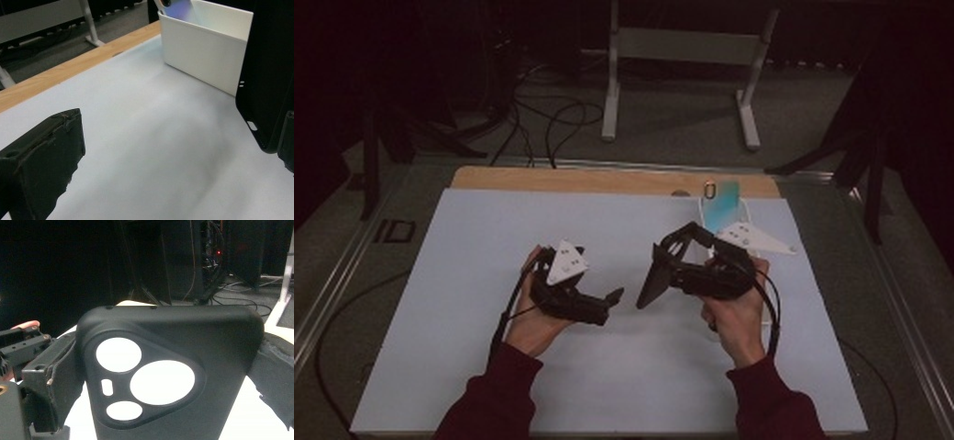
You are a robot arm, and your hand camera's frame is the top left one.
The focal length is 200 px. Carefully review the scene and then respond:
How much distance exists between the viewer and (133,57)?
41.1cm

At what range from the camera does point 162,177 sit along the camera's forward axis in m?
0.223

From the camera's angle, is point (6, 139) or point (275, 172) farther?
point (6, 139)

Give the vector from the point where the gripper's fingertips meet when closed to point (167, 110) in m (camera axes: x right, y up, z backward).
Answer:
(0.012, 0.007, -0.183)

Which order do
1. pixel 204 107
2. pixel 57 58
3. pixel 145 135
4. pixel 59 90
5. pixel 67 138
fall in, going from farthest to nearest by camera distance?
pixel 57 58 > pixel 59 90 > pixel 204 107 > pixel 145 135 > pixel 67 138

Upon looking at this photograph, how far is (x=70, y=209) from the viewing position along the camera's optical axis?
0.209 m

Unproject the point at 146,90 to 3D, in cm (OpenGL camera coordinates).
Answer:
(0.0, 3.3, -33.2)

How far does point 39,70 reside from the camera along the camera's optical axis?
1.603 meters

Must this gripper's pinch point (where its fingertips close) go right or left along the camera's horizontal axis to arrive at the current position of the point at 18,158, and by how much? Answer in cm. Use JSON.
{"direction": "left", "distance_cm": 5.3}

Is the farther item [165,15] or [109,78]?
[109,78]

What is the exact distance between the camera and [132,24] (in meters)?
2.098

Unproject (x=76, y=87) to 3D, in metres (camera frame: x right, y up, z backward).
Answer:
(-0.120, 0.039, -0.353)

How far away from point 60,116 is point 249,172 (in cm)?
21.3

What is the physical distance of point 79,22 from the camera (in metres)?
2.072

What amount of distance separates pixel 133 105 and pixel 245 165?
0.577 ft

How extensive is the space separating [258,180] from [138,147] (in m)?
0.144

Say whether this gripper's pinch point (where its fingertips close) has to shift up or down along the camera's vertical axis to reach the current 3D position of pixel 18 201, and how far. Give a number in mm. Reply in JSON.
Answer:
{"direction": "down", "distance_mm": 18}

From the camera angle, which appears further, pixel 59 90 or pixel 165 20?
pixel 59 90

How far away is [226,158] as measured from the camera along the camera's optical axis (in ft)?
0.760

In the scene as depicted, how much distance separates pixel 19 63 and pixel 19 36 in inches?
11.58

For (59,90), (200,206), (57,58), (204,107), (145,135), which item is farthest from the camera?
(57,58)

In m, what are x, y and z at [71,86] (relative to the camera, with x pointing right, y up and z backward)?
(-0.131, 0.041, -0.357)

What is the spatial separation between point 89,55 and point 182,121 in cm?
30.1

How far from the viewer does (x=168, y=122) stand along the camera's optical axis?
10.97 inches

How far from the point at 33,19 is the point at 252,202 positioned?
1.723 meters

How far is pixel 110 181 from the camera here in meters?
0.226

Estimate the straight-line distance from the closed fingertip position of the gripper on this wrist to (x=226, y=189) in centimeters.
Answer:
13.8
